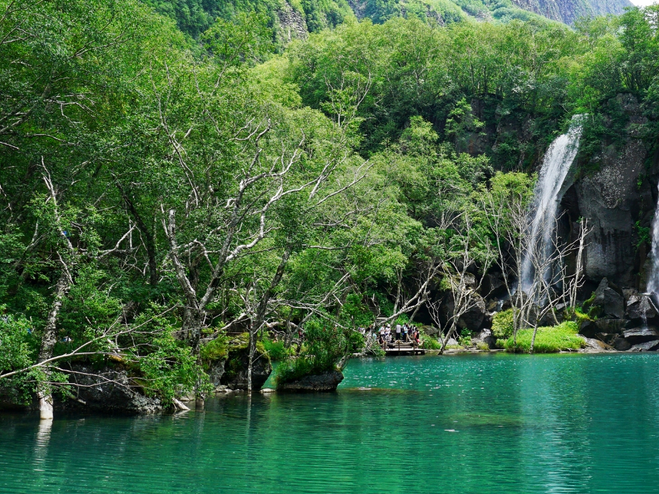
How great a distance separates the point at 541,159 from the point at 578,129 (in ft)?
15.6

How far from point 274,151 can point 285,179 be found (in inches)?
34.2

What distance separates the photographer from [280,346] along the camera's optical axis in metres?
25.2

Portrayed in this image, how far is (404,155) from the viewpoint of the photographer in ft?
172

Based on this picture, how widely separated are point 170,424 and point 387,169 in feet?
105

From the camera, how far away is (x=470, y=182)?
163ft

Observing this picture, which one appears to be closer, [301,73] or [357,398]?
[357,398]

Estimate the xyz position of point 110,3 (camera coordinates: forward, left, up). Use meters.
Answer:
(21.61, 5.83, 6.63)

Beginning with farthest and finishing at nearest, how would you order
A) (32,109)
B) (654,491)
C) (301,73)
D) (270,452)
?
1. (301,73)
2. (32,109)
3. (270,452)
4. (654,491)

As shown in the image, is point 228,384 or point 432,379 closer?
point 228,384

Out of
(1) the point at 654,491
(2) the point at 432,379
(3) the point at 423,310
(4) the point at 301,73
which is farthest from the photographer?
(4) the point at 301,73

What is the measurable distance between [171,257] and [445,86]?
4212 cm

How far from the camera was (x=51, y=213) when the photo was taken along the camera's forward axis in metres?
17.7

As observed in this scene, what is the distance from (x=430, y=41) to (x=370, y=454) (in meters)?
53.4

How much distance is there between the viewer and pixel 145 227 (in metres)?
21.8

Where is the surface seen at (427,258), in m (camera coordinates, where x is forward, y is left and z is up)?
(45.92, -5.87, -0.62)

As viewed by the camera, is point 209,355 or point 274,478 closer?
point 274,478

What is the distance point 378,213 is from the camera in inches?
1011

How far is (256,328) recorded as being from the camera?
838 inches

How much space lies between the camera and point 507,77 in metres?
56.1

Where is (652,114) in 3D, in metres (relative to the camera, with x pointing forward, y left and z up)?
(46.06, -20.21, 8.27)

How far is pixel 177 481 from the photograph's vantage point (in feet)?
34.7

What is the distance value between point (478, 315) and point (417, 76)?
21807 millimetres
